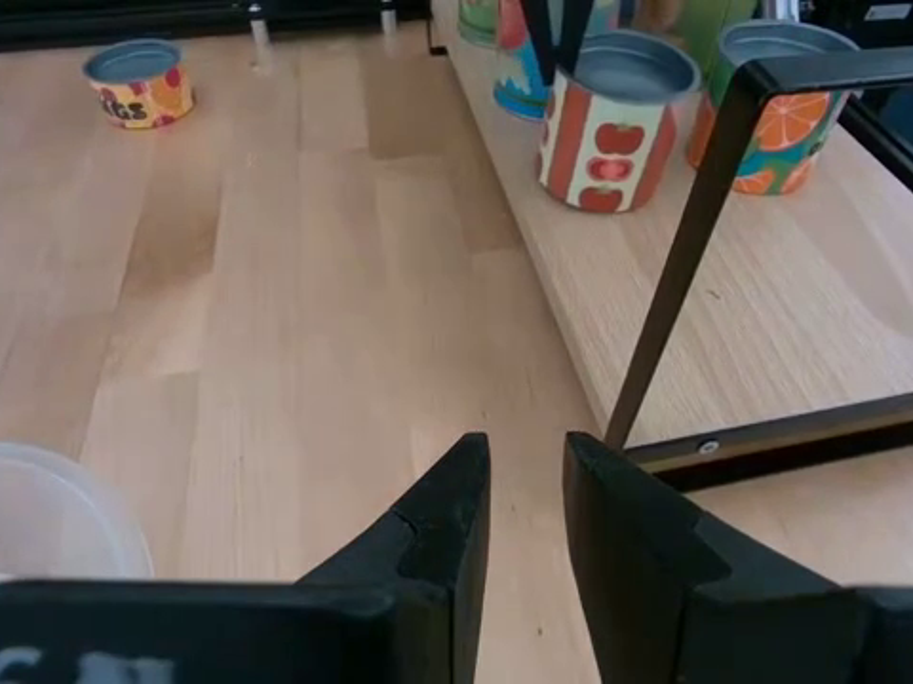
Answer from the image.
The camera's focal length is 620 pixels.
- How far off is the orange-labelled can from whoever took this picture, in inches? No need to be exact.
- 16 inches.
- Could you tell me whether the orange-labelled can would fit into a gap 1 inch wide? True or false?
- False.
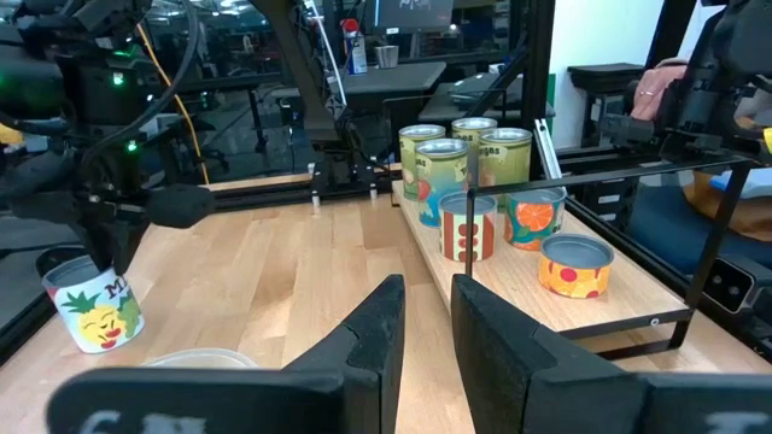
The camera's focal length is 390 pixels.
- How far off is the pineapple can at pixel column 94, row 301 from whoever took this picture, in inches? No need to be exact.
- 15 inches.
